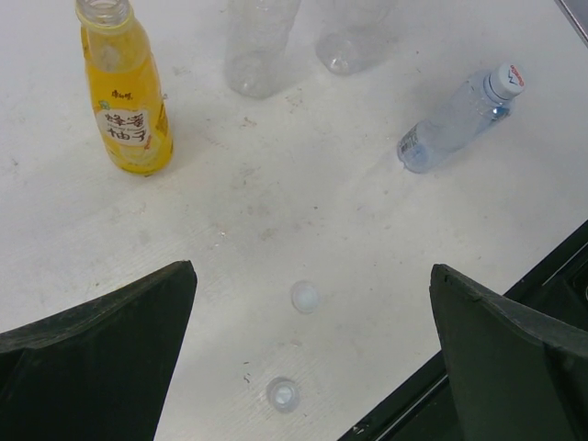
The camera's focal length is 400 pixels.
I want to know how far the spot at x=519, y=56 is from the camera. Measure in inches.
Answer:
~23.4 inches
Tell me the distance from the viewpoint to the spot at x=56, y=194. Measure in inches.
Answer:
~16.4 inches
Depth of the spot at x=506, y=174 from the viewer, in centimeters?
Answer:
~53.8 centimeters
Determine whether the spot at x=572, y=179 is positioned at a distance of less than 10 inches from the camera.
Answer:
no
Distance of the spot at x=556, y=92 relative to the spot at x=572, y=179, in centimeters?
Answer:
~14.5 centimeters
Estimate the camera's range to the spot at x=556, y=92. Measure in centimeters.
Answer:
~59.5 centimeters
